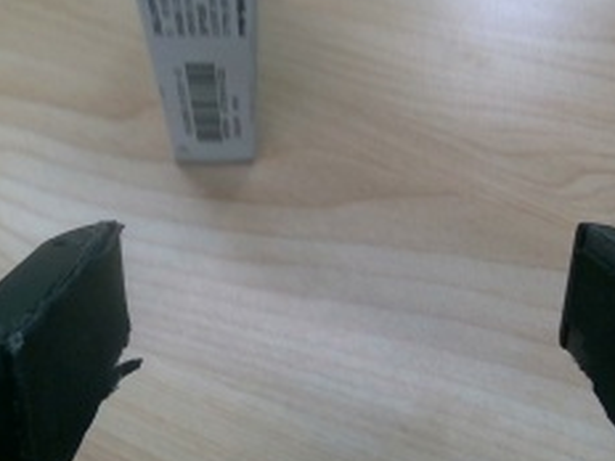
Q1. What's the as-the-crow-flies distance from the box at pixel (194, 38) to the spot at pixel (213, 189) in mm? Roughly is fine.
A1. Looks like 59mm.

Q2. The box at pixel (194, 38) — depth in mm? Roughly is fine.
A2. It's about 147mm away.

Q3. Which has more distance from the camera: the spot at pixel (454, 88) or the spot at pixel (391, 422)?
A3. The spot at pixel (454, 88) is deeper.

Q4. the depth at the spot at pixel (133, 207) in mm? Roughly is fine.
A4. About 189mm.

